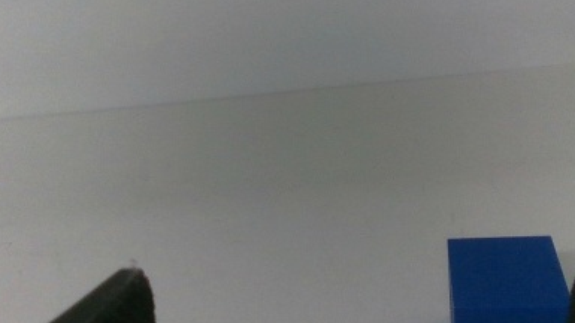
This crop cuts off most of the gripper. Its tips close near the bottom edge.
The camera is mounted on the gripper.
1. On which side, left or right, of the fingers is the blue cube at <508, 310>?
Right
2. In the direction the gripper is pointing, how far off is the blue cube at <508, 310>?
Around 14.5 centimetres
